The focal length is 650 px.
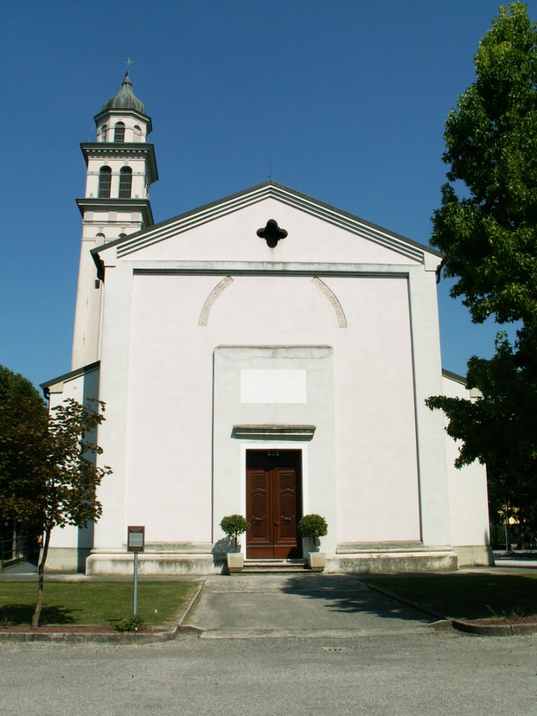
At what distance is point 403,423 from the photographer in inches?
755

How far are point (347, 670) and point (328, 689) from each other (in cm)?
87

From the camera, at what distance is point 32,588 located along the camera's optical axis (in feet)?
50.1

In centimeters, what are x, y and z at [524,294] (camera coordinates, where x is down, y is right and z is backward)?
(-105, 423, -1070)

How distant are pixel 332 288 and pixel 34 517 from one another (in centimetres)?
1242

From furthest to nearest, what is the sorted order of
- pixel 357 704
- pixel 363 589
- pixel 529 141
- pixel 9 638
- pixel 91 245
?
pixel 91 245 → pixel 363 589 → pixel 529 141 → pixel 9 638 → pixel 357 704

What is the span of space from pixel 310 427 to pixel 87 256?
2477 cm

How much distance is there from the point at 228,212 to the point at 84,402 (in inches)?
297

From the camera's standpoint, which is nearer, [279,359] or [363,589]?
[363,589]

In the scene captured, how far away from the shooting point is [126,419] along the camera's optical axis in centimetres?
1870

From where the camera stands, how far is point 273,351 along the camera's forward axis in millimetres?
19344

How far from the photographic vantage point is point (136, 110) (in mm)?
42469

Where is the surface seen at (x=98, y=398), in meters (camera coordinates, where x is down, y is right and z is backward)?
(1.22, -5.15, -19.52)

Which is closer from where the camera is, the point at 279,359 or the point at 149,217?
the point at 279,359

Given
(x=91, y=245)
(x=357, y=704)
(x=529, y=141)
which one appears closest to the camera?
(x=357, y=704)

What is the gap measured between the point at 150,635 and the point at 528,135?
10541 mm

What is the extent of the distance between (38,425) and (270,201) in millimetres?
12603

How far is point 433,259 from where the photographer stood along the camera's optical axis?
20625 millimetres

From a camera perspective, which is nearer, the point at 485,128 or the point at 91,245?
the point at 485,128

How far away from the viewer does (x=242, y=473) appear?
18422 millimetres

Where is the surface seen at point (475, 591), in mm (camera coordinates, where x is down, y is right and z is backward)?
(5059, 4469, -13961)

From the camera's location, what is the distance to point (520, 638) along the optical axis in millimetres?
9570

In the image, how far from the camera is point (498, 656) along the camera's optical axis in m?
8.52
